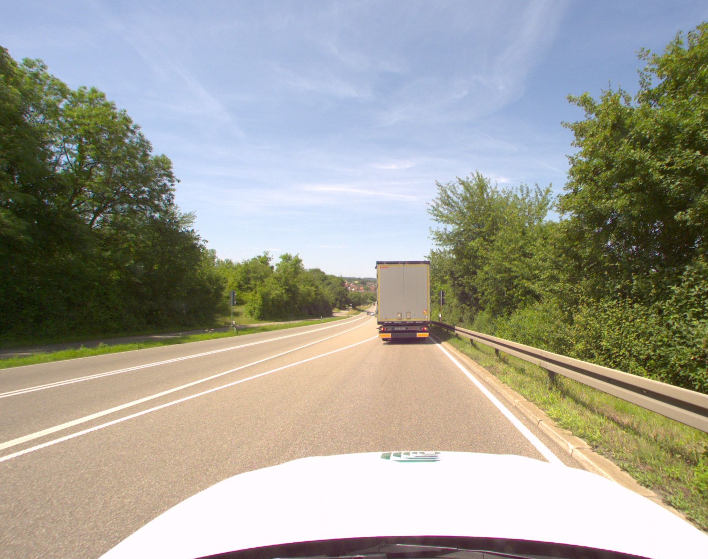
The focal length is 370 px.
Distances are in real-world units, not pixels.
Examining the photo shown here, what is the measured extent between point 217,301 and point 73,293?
61.3ft

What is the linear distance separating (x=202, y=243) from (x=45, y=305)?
49.1 ft

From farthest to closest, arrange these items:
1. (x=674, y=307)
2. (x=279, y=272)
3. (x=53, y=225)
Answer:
(x=279, y=272), (x=53, y=225), (x=674, y=307)

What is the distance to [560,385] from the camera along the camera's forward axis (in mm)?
6053

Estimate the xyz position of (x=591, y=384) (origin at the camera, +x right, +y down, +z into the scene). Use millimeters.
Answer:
(3113, 1349, 4339)

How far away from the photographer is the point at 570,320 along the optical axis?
33.5ft

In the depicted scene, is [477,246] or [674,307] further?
[477,246]

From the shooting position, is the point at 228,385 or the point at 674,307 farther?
the point at 228,385

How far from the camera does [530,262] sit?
15131mm

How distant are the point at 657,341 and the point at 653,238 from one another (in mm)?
2523

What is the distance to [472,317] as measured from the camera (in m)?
26.3

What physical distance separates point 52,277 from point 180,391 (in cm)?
2372

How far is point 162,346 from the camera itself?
19301 mm

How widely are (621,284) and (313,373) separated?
7.82 meters

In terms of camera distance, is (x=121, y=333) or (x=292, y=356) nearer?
(x=292, y=356)

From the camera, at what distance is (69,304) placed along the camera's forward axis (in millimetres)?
26759

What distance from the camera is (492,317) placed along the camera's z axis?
68.3ft

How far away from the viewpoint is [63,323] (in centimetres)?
2430

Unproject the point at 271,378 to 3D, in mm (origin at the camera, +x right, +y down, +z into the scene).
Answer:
(-1872, 2352, 8944)

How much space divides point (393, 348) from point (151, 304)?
25070mm

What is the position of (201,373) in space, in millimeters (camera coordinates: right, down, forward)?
(-3898, 2484, 10191)

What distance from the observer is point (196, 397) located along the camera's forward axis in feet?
23.2

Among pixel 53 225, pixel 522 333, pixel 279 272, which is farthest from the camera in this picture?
pixel 279 272
